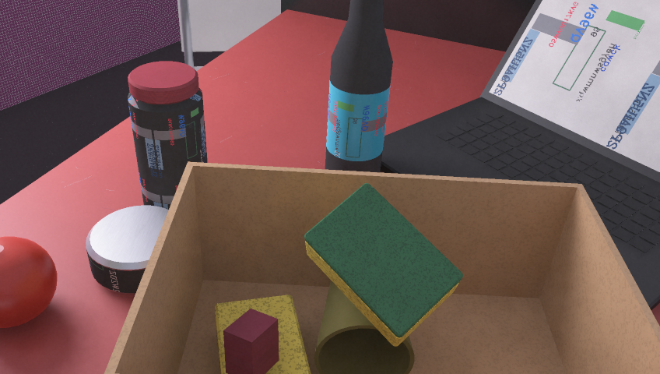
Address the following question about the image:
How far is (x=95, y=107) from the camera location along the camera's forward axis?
106.56 inches

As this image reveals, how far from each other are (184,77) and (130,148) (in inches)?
8.26

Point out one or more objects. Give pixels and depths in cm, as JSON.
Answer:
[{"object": "jar", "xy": [166, 126], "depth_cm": 52.2}, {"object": "laptop", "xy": [565, 121], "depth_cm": 75.3}]

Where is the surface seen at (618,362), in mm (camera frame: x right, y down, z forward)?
(181, 110, 388)

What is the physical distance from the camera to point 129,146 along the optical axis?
0.705 m

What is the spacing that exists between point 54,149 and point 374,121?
2.129m

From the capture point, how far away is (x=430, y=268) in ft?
1.265

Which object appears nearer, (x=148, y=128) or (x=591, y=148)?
(x=148, y=128)

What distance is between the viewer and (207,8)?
1911 mm

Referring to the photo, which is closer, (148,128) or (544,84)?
(148,128)

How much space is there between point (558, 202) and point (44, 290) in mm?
396

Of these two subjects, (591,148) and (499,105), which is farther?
(499,105)

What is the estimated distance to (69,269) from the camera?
53.7 cm

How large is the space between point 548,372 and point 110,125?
242.1 centimetres

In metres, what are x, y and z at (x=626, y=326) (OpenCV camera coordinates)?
(0.183, 0.086, 0.380)

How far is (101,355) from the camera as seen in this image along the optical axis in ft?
1.519

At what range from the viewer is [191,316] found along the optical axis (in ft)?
1.606

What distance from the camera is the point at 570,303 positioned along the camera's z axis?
46.7cm
